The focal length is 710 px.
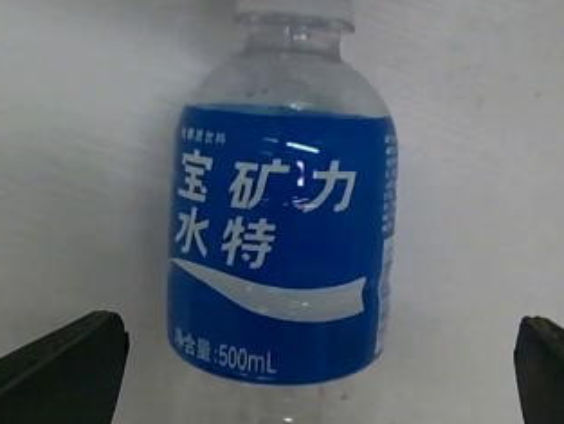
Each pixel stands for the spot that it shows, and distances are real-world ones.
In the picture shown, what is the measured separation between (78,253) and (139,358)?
0.134 feet

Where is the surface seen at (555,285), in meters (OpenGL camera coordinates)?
(0.100, -0.027, -0.249)

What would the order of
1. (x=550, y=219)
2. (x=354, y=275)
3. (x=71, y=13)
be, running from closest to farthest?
(x=354, y=275) → (x=71, y=13) → (x=550, y=219)

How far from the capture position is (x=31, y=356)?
0.393ft

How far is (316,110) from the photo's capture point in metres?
0.171

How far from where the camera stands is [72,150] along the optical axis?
223 mm

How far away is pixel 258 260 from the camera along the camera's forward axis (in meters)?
0.173

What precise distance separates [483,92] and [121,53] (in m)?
0.115

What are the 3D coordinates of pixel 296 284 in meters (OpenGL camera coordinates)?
(0.004, -0.018, -0.173)

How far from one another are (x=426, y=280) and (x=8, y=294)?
5.43 inches

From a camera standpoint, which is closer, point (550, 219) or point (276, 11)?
point (276, 11)

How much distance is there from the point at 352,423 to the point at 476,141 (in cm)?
11.0

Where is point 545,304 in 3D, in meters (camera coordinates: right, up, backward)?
(0.096, -0.034, -0.250)

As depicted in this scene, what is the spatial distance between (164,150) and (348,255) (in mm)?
79

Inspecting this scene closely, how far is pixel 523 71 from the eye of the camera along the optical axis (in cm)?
23.0

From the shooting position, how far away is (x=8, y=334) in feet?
0.768

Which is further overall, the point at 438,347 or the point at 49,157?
the point at 438,347

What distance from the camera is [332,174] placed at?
16.9cm

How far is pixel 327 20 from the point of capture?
17.9 cm

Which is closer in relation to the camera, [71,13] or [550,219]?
[71,13]

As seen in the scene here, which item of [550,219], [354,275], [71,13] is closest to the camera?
[354,275]

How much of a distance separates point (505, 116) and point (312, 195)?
0.318 feet

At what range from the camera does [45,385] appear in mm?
115
